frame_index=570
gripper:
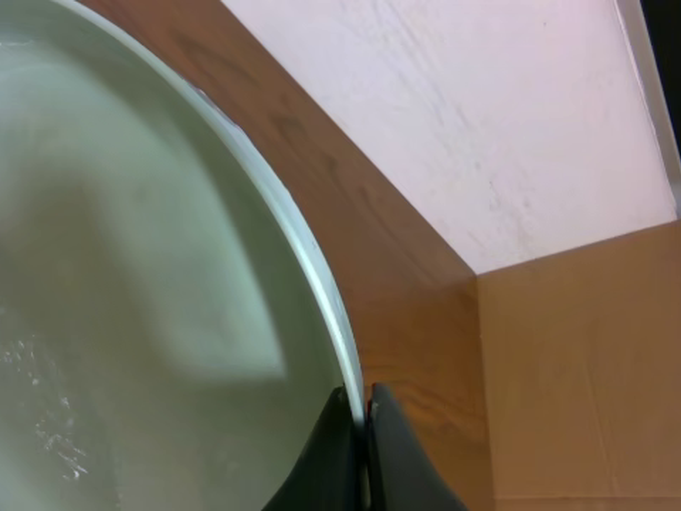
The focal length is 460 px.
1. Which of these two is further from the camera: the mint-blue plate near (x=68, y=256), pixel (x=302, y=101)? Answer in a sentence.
Of the mint-blue plate near (x=68, y=256) and pixel (x=302, y=101), the more remote from the camera is pixel (x=302, y=101).
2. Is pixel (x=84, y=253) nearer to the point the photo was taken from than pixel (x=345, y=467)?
no
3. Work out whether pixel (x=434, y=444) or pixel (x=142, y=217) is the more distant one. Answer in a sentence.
Of the pair pixel (x=434, y=444) and pixel (x=142, y=217), the one farther out is pixel (x=434, y=444).
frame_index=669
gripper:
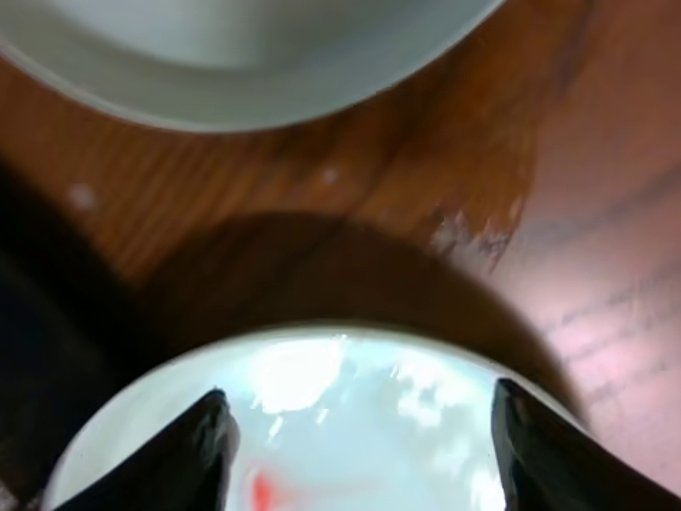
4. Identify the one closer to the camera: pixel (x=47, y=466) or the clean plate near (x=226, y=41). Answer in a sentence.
Of pixel (x=47, y=466) and the clean plate near (x=226, y=41), the one in front from the camera's view is the clean plate near (x=226, y=41).
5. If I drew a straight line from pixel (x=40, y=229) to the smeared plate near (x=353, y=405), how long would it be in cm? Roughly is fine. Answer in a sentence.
The smeared plate near (x=353, y=405) lies at a distance from pixel (x=40, y=229) of about 12 cm.
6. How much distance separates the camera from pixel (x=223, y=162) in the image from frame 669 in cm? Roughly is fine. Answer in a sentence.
The range from the camera to pixel (x=223, y=162) in the image from frame 669 is 14 cm.
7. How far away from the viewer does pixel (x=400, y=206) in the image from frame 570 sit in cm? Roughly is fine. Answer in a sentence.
The range from the camera to pixel (x=400, y=206) in the image from frame 570 is 75 cm.
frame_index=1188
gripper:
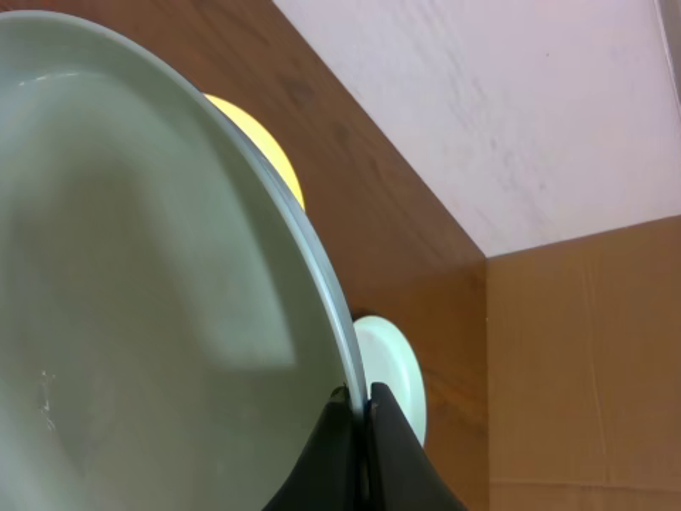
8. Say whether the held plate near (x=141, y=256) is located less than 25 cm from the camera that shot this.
yes
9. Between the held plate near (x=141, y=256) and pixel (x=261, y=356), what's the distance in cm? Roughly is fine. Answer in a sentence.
The Euclidean distance from the held plate near (x=141, y=256) to pixel (x=261, y=356) measures 5 cm.
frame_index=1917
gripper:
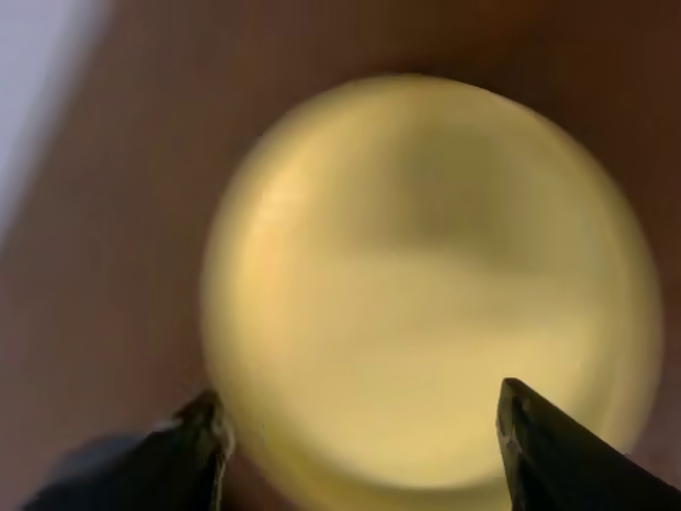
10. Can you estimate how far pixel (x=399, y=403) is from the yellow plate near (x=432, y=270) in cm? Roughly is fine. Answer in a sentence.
The direct distance between the yellow plate near (x=432, y=270) and pixel (x=399, y=403) works out to 6 cm.
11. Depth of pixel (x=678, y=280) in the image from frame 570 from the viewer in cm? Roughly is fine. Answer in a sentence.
The camera sees pixel (x=678, y=280) in the image from frame 570 at a depth of 71 cm.
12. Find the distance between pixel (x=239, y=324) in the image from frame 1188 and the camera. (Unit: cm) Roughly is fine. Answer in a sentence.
Seen from the camera, pixel (x=239, y=324) in the image from frame 1188 lies at a depth of 12 cm.
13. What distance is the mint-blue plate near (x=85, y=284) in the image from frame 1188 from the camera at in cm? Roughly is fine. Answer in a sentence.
The depth of the mint-blue plate near (x=85, y=284) in the image from frame 1188 is 14 cm.
